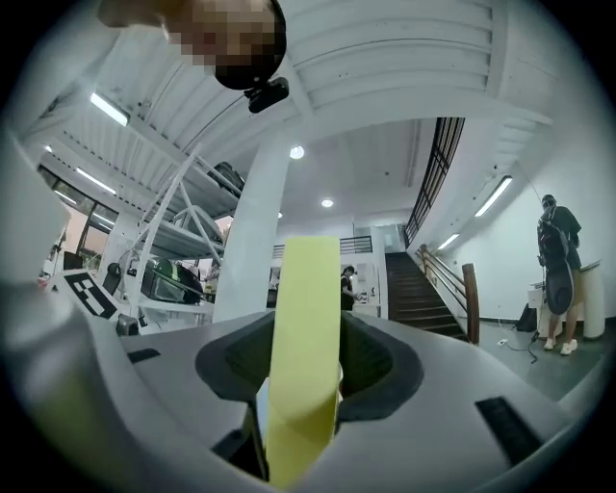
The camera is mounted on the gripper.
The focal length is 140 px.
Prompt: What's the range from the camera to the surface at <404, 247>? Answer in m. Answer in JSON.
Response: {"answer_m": 6.042}

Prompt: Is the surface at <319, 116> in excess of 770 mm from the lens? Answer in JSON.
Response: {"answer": true}

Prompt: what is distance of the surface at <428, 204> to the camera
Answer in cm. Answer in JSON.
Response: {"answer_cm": 314.9}

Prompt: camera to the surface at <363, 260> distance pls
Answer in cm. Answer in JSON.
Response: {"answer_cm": 610.9}

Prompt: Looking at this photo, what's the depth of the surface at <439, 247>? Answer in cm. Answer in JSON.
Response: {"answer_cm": 366.1}

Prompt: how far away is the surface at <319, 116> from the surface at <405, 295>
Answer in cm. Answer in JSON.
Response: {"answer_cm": 370.5}

